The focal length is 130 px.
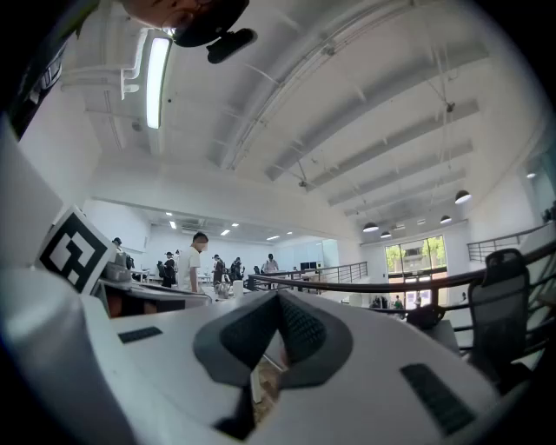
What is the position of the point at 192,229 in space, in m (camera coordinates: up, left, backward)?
(-0.190, 3.962, -5.299)

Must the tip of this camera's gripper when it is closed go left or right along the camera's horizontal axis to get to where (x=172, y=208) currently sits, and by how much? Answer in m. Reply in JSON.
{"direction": "left", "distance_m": 1.980}

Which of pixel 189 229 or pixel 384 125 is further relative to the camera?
pixel 189 229

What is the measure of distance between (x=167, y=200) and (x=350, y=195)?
5386 millimetres

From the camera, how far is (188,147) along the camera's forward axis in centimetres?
216.1

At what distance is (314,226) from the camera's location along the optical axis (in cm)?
433.3

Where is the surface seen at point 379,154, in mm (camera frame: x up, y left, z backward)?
(1729, -2432, -2524)

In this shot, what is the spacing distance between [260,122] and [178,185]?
6.356 feet

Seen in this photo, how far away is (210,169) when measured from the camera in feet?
8.41

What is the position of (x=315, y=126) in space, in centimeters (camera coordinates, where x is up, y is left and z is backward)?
(192.1, -70.1, -215.8)

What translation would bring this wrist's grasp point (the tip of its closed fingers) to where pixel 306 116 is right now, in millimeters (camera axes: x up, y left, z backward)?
(2029, -486, -1846)

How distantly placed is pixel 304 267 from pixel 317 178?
10.931 feet

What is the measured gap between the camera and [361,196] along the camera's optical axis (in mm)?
4444

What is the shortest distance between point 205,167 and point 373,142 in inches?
153.00

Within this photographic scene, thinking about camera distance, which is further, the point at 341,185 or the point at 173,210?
the point at 341,185

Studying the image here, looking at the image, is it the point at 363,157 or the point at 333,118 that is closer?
the point at 333,118

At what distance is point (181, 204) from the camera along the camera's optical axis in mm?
2130

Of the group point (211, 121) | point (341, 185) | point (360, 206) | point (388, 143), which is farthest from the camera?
point (360, 206)

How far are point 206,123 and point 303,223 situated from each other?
3.52m

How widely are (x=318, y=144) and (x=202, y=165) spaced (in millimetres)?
2491

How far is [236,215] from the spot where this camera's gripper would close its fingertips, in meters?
2.86

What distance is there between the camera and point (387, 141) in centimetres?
227.0

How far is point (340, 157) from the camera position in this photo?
3.02 meters

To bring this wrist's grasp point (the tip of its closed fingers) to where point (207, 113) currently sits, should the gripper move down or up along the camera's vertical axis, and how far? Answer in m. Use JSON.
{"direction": "up", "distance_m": 1.952}

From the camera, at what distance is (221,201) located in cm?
264.6

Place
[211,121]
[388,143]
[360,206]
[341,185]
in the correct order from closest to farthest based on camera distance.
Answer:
1. [211,121]
2. [388,143]
3. [341,185]
4. [360,206]

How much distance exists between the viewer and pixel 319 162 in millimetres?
3205
